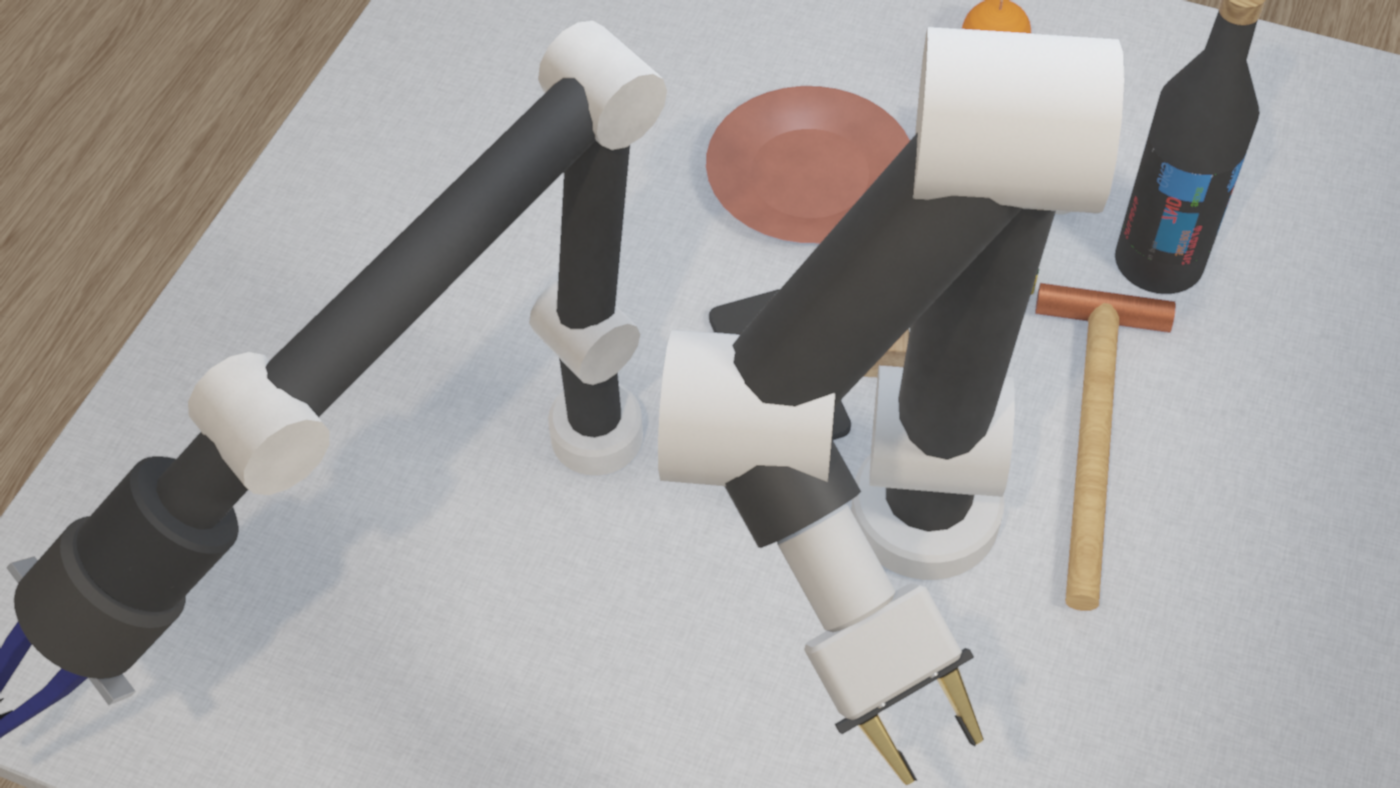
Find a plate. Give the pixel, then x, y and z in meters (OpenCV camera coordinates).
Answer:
(800, 159), at (0.089, -0.208, 1.555)

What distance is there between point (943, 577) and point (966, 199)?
502mm

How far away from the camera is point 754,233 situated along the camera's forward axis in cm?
151.4

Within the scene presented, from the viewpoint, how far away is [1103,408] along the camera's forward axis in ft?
4.51

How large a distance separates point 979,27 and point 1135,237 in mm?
268

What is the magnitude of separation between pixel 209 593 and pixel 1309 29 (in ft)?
6.41

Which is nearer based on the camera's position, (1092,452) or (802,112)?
(1092,452)

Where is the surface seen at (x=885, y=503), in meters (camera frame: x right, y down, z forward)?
(0.139, 0.082, 1.319)

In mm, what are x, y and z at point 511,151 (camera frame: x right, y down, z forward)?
(-113, -145, 1053)

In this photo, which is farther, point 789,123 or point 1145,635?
point 789,123

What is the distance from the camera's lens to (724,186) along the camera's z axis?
1.52 meters

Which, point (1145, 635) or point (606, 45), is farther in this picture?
point (1145, 635)

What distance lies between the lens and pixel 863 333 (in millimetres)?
921

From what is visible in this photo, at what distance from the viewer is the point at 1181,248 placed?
1.42m

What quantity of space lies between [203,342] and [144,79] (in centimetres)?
128.8

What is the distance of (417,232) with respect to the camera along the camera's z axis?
102.8 centimetres

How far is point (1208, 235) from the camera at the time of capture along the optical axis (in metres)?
1.42

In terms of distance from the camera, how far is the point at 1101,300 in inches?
56.48
